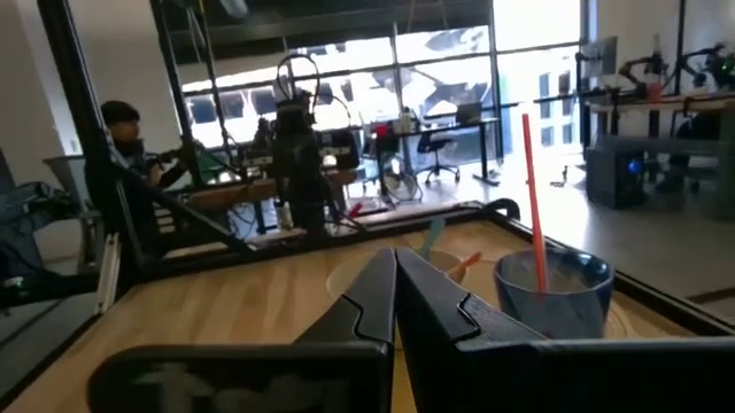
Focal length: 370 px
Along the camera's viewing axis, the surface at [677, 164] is 3326 millimeters out.
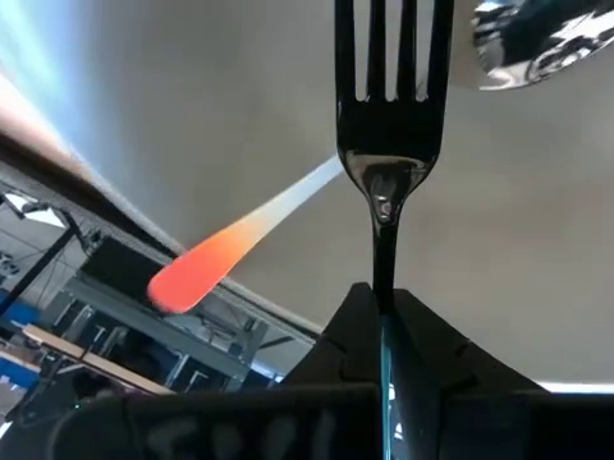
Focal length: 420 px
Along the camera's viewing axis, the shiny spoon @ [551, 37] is 91 millimeters out.
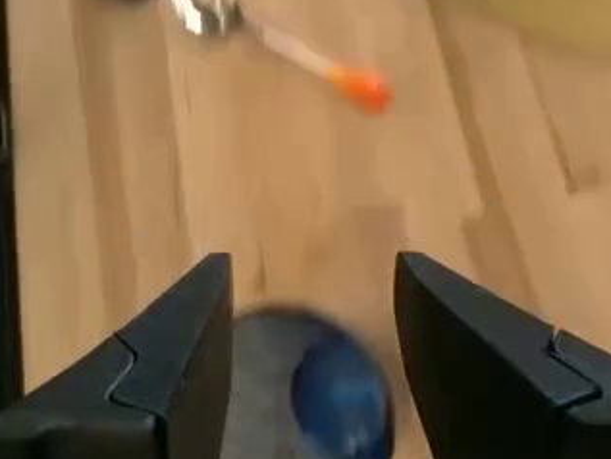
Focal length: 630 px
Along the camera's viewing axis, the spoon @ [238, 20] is 414 millimeters out.
